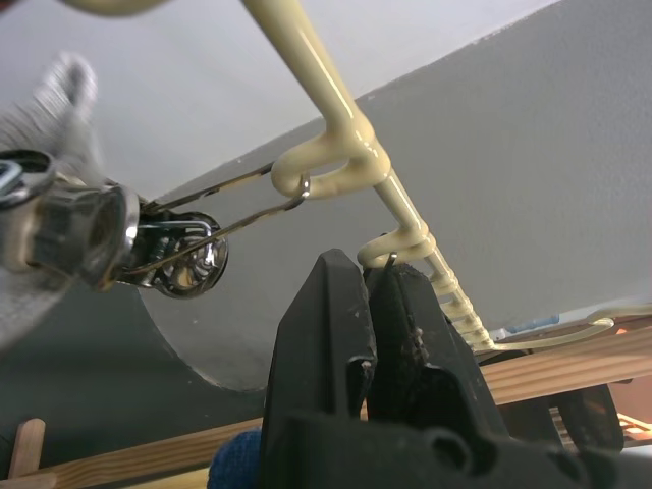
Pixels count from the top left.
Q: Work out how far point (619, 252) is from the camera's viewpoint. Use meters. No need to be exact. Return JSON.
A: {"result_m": 0.51}
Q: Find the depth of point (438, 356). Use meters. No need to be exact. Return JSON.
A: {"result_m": 0.07}
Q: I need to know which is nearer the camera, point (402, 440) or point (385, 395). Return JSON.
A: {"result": "point (402, 440)"}
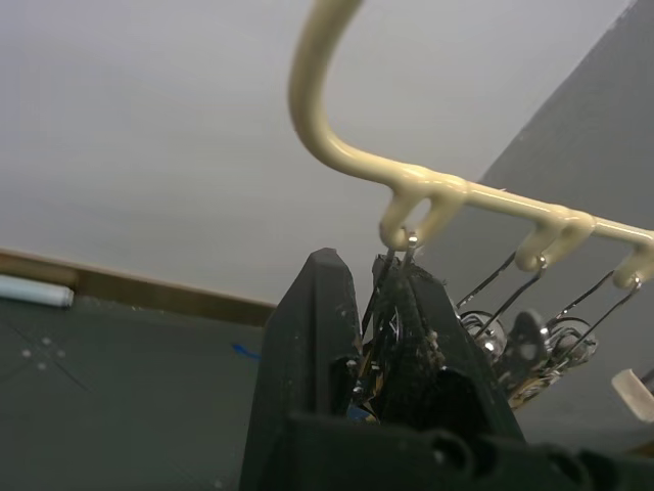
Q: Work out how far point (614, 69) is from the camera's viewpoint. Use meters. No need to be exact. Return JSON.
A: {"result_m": 0.73}
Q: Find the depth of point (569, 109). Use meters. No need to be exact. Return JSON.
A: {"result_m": 0.78}
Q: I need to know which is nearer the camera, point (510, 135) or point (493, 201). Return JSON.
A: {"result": "point (493, 201)"}
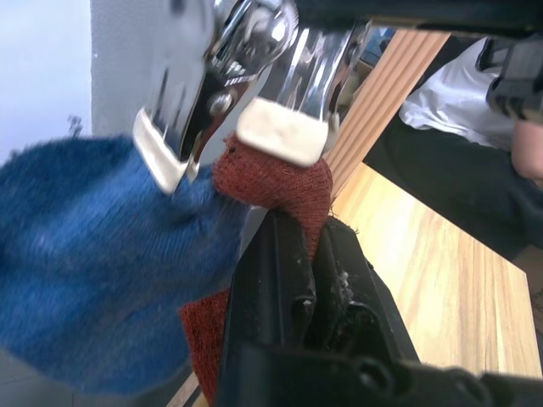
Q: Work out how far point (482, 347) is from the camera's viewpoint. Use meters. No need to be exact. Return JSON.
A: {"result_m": 0.32}
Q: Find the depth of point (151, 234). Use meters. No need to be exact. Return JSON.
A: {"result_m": 0.08}
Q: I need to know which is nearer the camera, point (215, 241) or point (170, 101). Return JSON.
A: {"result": "point (170, 101)"}
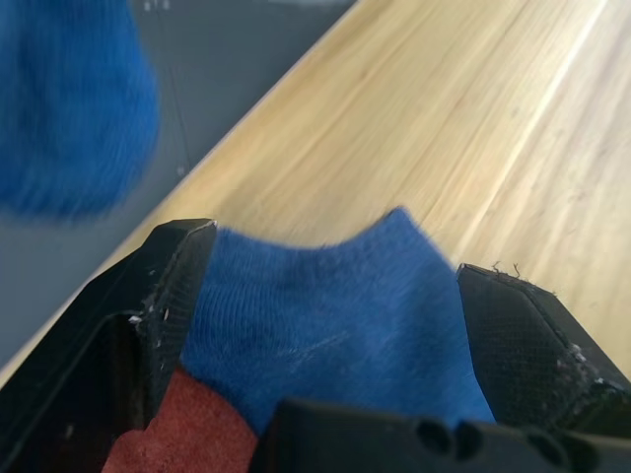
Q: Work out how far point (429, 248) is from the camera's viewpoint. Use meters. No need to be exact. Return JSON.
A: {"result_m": 0.14}
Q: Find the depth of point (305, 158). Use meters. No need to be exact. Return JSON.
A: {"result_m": 0.16}
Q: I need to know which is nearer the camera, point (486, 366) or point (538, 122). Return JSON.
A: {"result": "point (486, 366)"}
